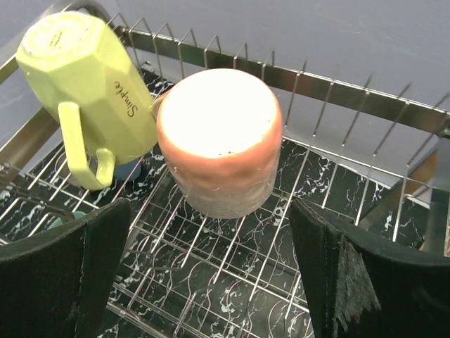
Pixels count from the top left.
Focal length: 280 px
Prompt: If you faced the camera, which of your ears, left or right, would be nearer to the mug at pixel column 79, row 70?
Response: right

Prompt: The mug gets reached by a sideways scan starting at the image centre if the scan goes which way, right or left?
Response: left

